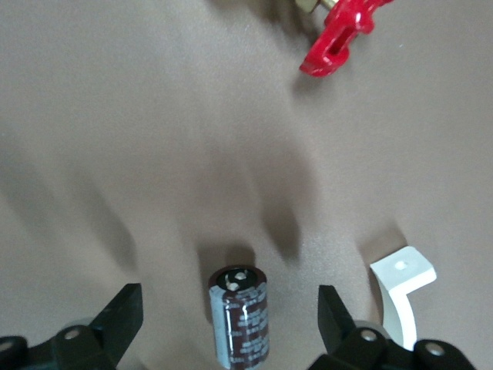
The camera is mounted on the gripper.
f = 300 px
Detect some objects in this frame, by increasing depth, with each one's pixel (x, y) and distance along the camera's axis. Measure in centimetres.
1. red valve handle: [347, 18]; 9.8 cm
2. brown cylindrical capacitor: [238, 294]; 14.2 cm
3. white curved bracket: [404, 271]; 15.5 cm

